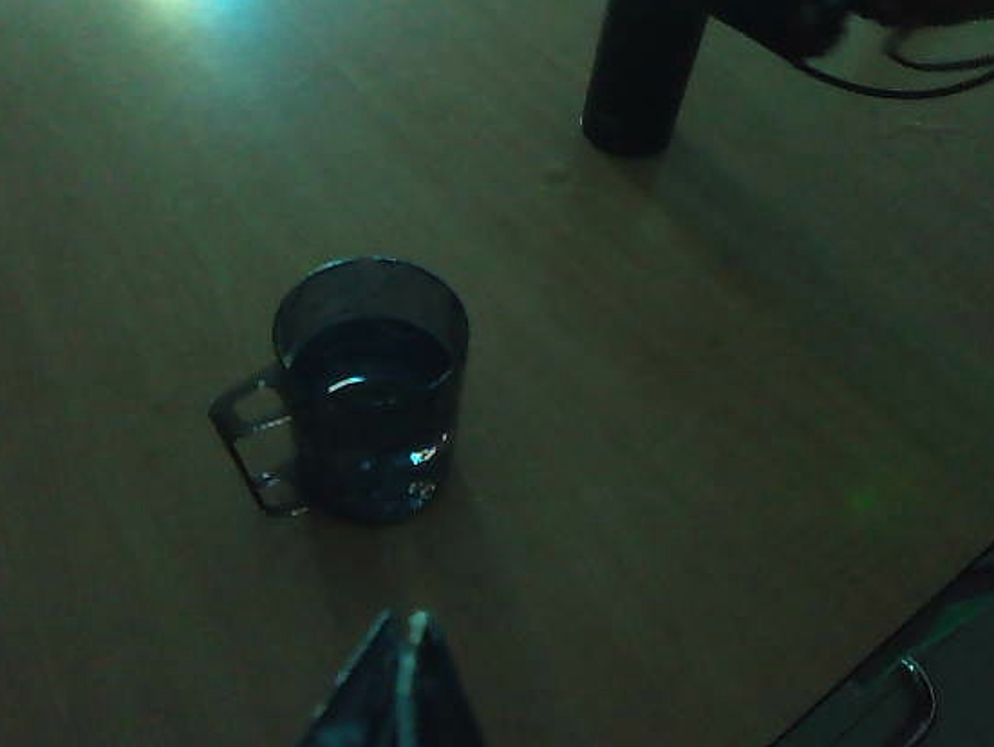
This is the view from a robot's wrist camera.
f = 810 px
**Question:** how far sideways is the black thermos cup located at column 649, row 24 from the tool tip
Measure in cm. Answer in JSON. Use signs: + is right.
**Answer:** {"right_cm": 10.3}

**Question:** Distance from the jaw tips to the black thermos cup located at column 649, row 24 along the approach axis? Measure in cm. Answer in JSON.
**Answer:** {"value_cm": 36.2}

**Question:** in my own camera frame should I move up or down so I'm pointing straight at the black thermos cup located at column 649, row 24
Answer in JSON.
**Answer:** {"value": "up"}

